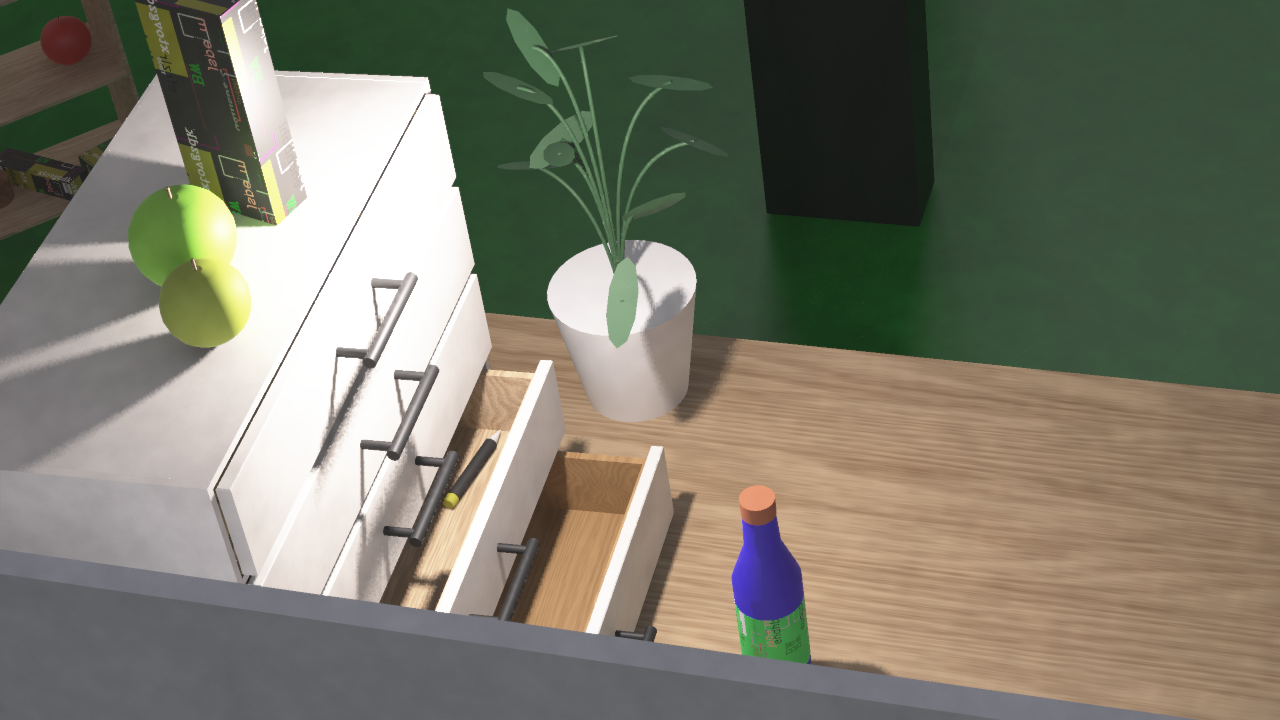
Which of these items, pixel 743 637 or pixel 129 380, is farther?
pixel 743 637

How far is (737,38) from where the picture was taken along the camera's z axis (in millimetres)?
4141

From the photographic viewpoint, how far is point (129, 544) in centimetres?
175.8

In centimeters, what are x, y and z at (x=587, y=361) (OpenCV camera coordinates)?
(-5.2, 0.1, 238.5)

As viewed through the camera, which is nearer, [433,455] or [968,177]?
[433,455]

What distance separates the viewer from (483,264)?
3.751 meters

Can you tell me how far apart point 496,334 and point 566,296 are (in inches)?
7.87

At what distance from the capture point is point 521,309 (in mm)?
3656

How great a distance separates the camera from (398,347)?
2.003 metres

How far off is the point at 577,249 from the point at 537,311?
153 millimetres

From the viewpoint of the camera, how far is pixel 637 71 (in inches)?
161.49

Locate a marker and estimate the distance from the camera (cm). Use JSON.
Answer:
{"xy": [471, 471], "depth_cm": 223.6}

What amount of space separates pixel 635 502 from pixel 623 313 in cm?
17.4

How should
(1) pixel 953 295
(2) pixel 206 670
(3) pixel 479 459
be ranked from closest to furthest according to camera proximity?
(2) pixel 206 670 < (3) pixel 479 459 < (1) pixel 953 295

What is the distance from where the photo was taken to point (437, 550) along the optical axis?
218.0 cm

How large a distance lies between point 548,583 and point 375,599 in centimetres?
30.5

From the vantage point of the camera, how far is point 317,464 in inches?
73.33

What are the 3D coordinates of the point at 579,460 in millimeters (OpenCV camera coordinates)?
(-57, 95, 2292)
